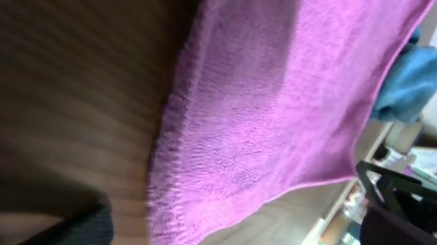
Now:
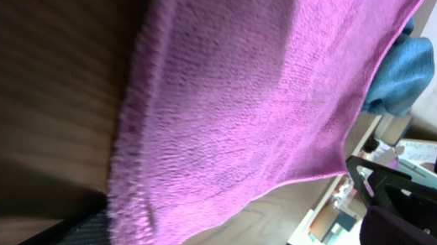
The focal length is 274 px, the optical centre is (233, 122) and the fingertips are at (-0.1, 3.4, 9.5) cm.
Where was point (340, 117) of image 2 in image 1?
[349, 123]
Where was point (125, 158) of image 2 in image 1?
[165, 154]
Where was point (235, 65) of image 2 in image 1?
[255, 75]
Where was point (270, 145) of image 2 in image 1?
[283, 149]
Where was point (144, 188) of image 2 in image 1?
[180, 180]
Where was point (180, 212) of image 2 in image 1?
[204, 208]
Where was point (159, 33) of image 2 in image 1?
[198, 49]
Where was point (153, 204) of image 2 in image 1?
[180, 198]
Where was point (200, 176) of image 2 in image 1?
[222, 174]
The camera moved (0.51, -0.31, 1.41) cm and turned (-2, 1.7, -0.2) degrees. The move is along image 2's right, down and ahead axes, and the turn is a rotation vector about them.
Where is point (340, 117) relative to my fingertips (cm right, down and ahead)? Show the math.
In image 1: (349, 123)
Lens distortion: small
Without the rotation = (349, 123) rotated by (2, -1.7, 0.2) degrees = (340, 114)
Disparity in y = 114 - 117 = -3 px, too small to triangulate
Estimated depth ≈ 28.7 cm
Right of the camera = (x - centre x) · depth / focal length = (340 - 233) · 28.7 / 274 = 11.2 cm
Down from the camera = (y - centre y) · depth / focal length = (117 - 122) · 28.7 / 274 = -0.5 cm
From the fingertips = (right, down, depth) - fingertips = (11.2, -0.5, 28.7) - (-0.1, 3.4, 9.5) = (11.3, -3.9, 19.2) cm
Is that point where the fingertips would close? no
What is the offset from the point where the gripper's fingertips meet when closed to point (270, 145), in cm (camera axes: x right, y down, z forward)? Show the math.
In image 1: (283, 149)
Lens distortion: small
Without the rotation = (283, 149) rotated by (2, -1.7, 0.2) degrees = (274, 139)
Disparity in y = 139 - 145 = -6 px, too small to triangulate
Estimated depth ≈ 18.7 cm
Right of the camera = (x - centre x) · depth / focal length = (270 - 233) · 18.7 / 274 = 2.5 cm
Down from the camera = (y - centre y) · depth / focal length = (145 - 122) · 18.7 / 274 = 1.6 cm
From the fingertips = (right, down, depth) - fingertips = (2.5, 1.6, 18.7) - (-0.1, 3.4, 9.5) = (2.6, -1.8, 9.2) cm
Is that point where the fingertips would close? no
